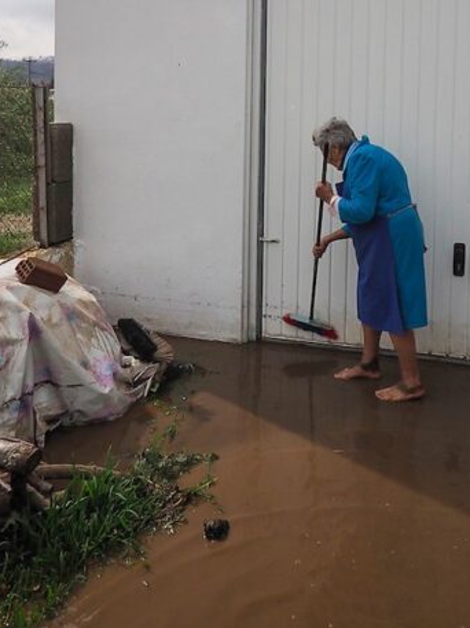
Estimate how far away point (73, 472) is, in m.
4.199
